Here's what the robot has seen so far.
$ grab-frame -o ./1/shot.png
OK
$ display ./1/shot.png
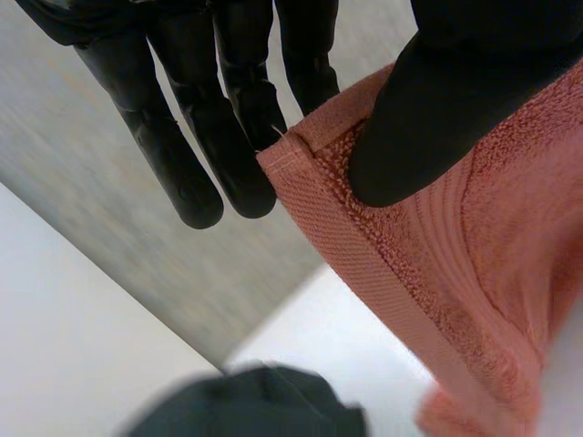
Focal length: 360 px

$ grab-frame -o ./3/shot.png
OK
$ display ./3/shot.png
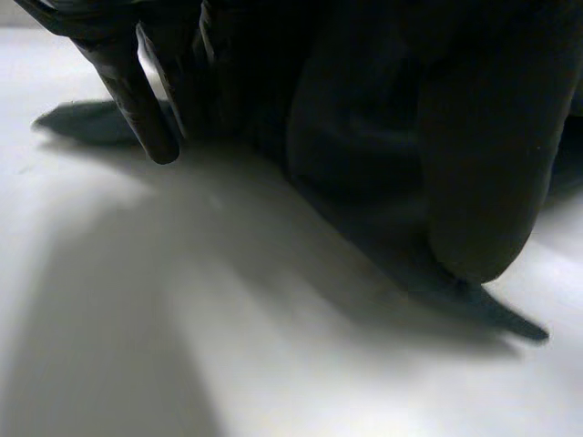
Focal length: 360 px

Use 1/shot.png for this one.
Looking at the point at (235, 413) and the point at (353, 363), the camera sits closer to the point at (235, 413).
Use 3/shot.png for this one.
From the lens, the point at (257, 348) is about 7.7in away.
